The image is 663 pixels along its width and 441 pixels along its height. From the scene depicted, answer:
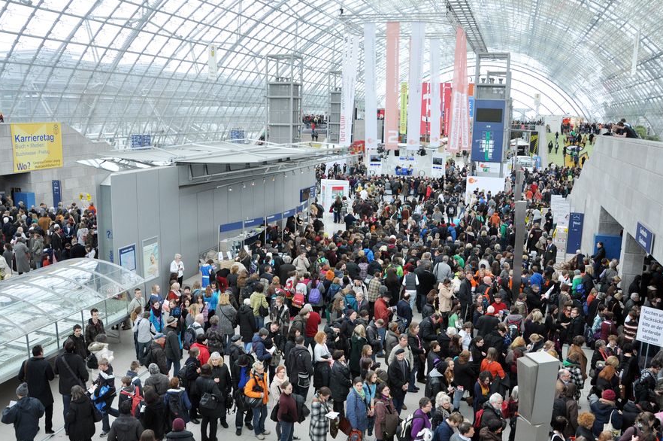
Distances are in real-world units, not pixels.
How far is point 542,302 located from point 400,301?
3.44 metres

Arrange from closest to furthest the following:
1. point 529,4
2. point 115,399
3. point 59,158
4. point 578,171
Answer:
point 115,399
point 59,158
point 578,171
point 529,4

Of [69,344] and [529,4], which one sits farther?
[529,4]

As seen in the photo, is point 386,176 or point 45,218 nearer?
point 45,218

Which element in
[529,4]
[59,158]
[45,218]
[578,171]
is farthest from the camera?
[529,4]

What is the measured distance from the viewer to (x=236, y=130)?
183 feet

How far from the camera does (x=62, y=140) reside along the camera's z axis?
95.1ft

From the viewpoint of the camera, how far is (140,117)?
4293 cm

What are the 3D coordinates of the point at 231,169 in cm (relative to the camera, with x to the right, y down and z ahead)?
(-313, -158, 1905)

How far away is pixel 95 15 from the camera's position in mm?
30349

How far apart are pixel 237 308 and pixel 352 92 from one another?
21.6m

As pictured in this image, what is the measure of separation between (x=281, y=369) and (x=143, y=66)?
113ft

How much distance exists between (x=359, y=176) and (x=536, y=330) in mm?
28600

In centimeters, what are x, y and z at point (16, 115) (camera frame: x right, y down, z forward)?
(-1647, -549, 3187)

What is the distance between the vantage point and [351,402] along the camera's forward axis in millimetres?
7889

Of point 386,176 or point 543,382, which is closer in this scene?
point 543,382

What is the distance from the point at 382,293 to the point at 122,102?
32570 millimetres

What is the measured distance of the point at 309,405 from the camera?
998 centimetres

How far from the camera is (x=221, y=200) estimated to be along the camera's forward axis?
19.1 metres

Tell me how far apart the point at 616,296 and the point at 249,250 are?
1081 cm

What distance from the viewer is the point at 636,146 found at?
14117mm

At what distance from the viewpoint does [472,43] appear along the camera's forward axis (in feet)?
170

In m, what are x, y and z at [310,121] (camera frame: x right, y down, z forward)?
(-2.01, -9.57, 59.22)
